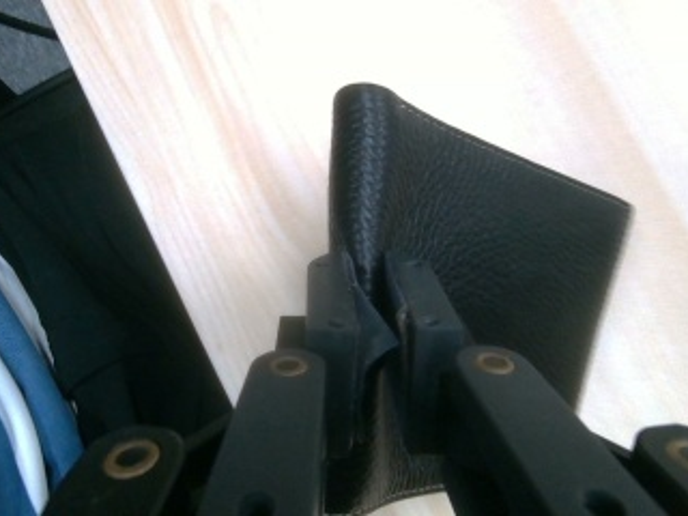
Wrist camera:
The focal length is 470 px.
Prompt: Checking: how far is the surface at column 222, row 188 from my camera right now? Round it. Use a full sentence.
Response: From the lens, the surface at column 222, row 188 is about 19 cm away.

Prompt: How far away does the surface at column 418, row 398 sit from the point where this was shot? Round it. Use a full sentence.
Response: In camera coordinates, the surface at column 418, row 398 has a depth of 8 cm.

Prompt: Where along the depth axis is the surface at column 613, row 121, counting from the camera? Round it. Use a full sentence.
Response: The surface at column 613, row 121 is at a depth of 19 cm.

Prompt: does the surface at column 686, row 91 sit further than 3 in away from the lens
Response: yes

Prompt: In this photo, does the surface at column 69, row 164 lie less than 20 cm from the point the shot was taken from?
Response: no

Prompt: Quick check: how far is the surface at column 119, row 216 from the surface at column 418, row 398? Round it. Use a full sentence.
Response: The direct distance between the surface at column 119, row 216 and the surface at column 418, row 398 works out to 21 cm.

